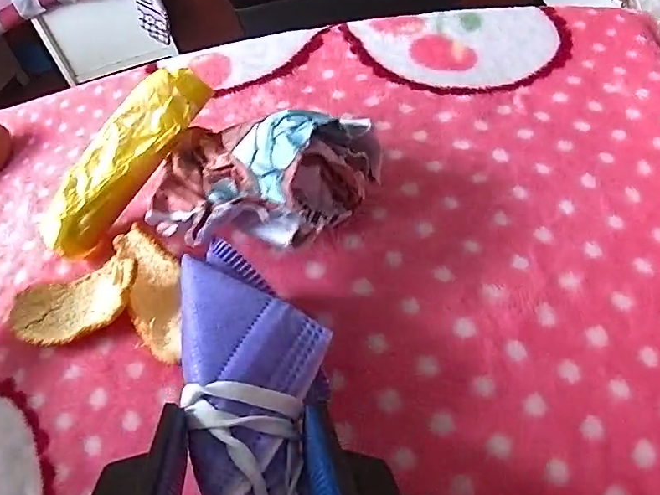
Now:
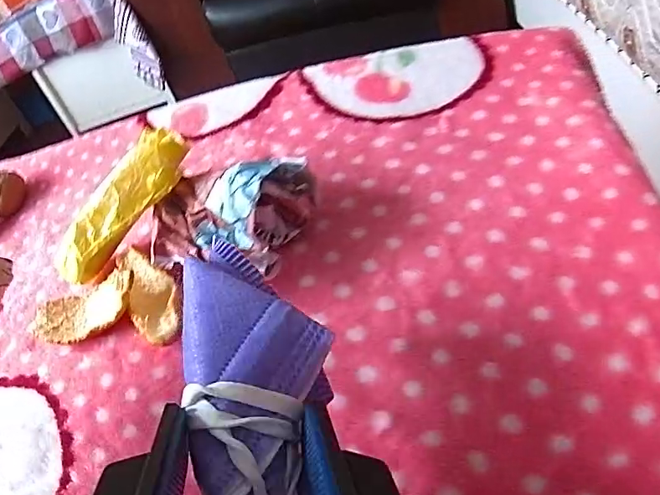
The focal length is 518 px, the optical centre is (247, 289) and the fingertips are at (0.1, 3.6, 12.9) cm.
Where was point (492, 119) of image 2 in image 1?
[576, 105]
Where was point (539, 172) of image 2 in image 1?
[637, 177]
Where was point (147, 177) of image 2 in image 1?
[154, 111]
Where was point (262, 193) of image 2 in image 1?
[310, 149]
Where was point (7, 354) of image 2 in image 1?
out of view
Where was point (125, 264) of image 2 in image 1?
[126, 248]
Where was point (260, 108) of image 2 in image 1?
[294, 63]
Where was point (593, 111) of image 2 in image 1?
out of view
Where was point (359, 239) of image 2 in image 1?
[428, 235]
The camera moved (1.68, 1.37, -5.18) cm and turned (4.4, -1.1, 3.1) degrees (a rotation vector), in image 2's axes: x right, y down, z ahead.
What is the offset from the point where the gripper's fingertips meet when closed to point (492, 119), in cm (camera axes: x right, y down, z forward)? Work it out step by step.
Match in image 1: (576, 105)
Lens distortion: too large to triangulate
Estimated depth ≈ 24.1 cm
Right of the camera ≈ 13.0 cm
Down from the camera ≈ -9.0 cm
From the fingertips = (right, down, depth) - fingertips = (13.0, -9.0, 24.1) - (0.1, 3.6, 12.9) = (12.9, -12.6, 11.2) cm
Between the fingers? no
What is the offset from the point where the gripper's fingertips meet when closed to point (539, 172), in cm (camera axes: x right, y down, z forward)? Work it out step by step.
Match in image 1: (637, 177)
Lens distortion: too large to triangulate
Estimated depth ≈ 20.7 cm
Right of the camera ≈ 13.5 cm
Down from the camera ≈ -5.4 cm
From the fingertips = (right, down, depth) - fingertips = (13.5, -5.4, 20.7) - (0.1, 3.6, 12.9) = (13.4, -9.0, 7.8) cm
Between the fingers? no
